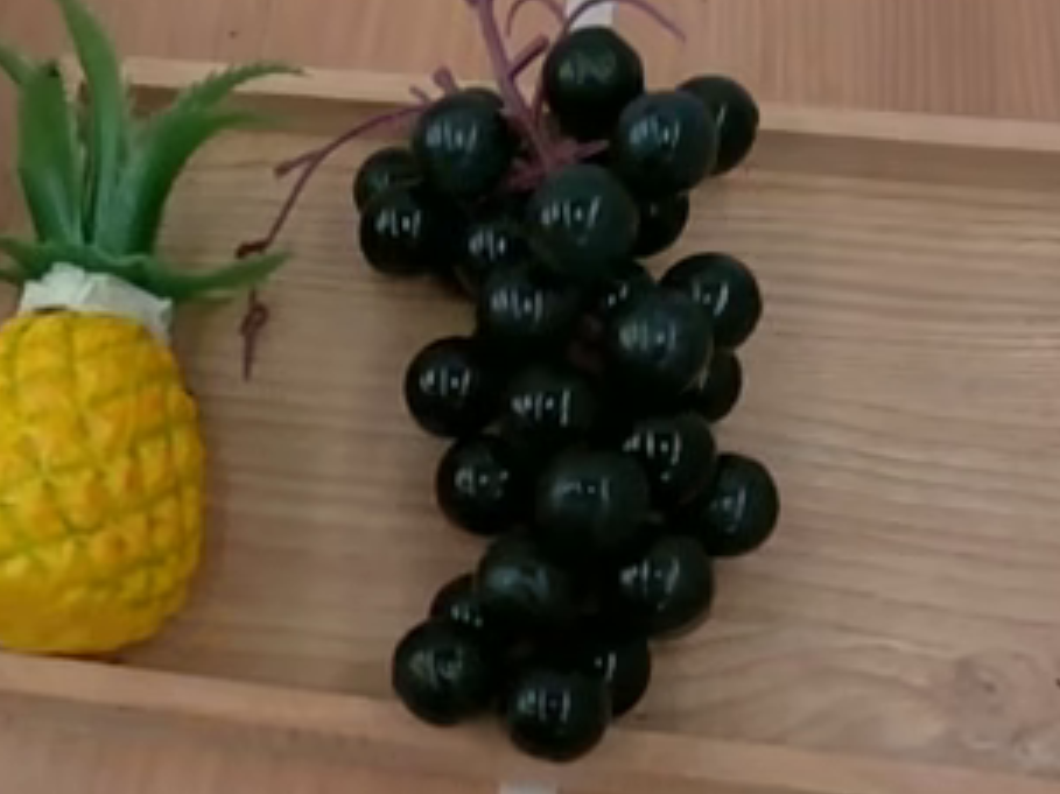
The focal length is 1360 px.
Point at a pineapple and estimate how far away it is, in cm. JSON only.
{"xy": [54, 491], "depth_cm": 24.3}
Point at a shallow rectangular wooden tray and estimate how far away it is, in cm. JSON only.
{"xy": [974, 638], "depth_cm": 27.8}
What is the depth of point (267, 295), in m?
0.321
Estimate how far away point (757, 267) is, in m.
0.314
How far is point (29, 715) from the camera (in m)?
0.289
